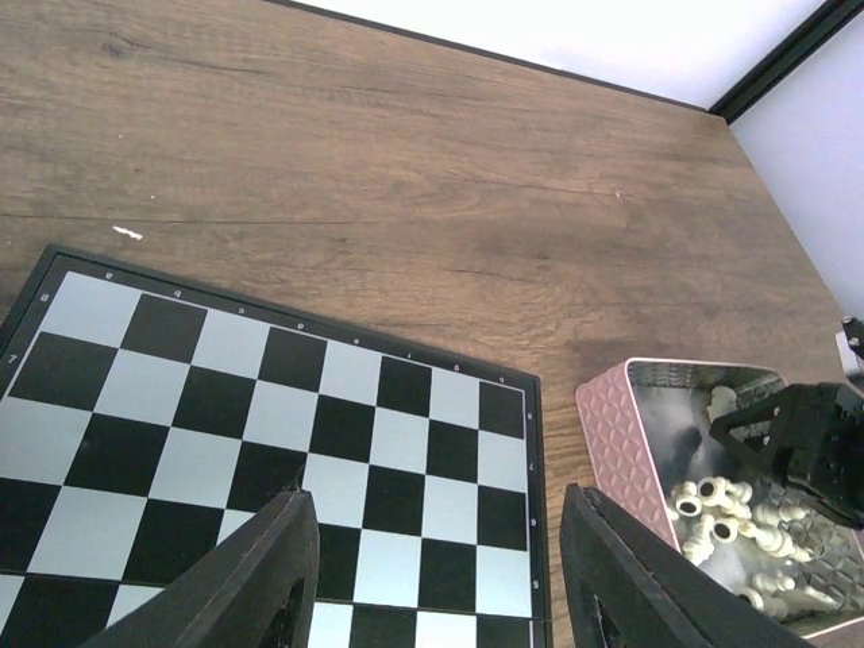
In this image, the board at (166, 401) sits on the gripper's left.
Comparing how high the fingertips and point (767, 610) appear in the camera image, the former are higher.
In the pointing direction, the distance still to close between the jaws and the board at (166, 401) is 13.3 centimeters.
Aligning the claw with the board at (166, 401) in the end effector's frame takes 12.5 centimeters left and 6.0 centimeters down.
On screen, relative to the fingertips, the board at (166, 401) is higher.
